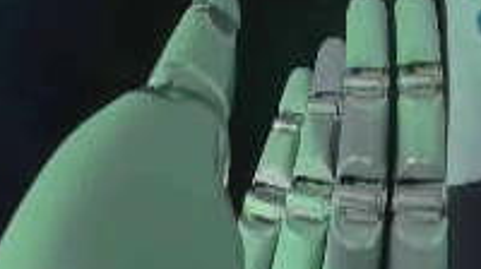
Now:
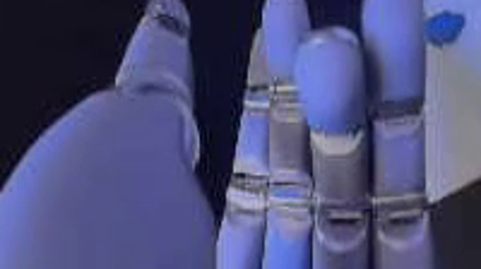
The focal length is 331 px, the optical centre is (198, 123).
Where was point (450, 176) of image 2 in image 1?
[478, 166]
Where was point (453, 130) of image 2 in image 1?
out of view
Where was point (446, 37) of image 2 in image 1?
out of view
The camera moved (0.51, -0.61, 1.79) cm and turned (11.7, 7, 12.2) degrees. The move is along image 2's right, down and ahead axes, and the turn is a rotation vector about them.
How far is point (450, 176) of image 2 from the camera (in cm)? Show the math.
In image 1: (478, 166)
Lens distortion: too large to triangulate
Depth by eye ≈ 20.3 cm
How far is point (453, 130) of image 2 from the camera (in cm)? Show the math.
In image 1: out of view, so can't triangulate
Depth by eye ≈ 19.7 cm
